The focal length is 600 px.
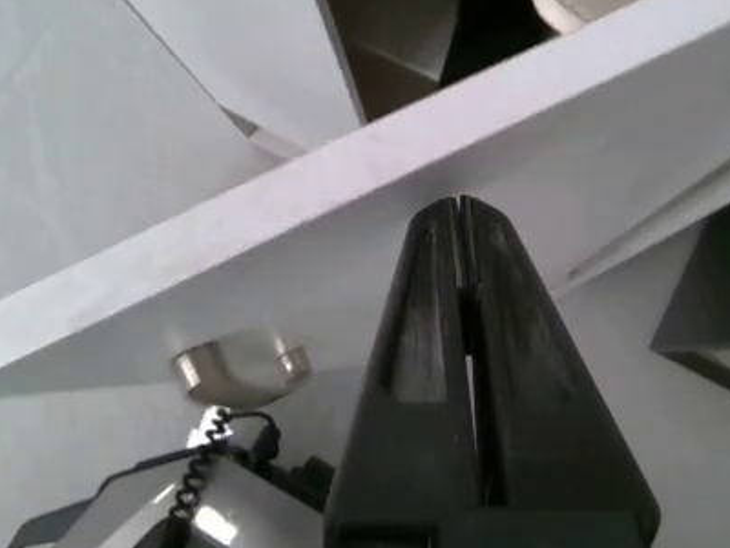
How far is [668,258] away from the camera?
897mm

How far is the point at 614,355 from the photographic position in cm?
89.2

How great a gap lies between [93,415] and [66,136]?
0.466 meters

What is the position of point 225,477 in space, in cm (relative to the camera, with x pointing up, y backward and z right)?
(-23.9, -72.8, -16.4)

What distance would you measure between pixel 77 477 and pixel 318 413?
0.394 m

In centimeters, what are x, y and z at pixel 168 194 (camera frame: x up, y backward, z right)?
(13.1, -99.3, -31.8)

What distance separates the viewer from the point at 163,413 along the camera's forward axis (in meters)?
0.984

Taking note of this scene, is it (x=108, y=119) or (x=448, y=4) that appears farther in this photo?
(x=108, y=119)

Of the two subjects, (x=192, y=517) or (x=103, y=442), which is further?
(x=103, y=442)

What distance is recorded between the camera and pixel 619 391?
88.7 centimetres

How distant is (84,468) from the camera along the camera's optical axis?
1.001m

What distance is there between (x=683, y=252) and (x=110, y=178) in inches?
36.77

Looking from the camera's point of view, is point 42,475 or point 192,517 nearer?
point 192,517

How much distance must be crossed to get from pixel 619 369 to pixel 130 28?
3.248 feet

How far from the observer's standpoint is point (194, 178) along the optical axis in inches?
38.93

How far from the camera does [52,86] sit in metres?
1.052

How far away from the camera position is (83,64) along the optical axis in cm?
104.8

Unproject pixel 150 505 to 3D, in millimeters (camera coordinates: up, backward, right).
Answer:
(-268, -727, -248)

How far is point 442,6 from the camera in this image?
57.0cm

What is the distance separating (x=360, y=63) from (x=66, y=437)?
785mm

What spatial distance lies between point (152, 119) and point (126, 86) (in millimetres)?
78
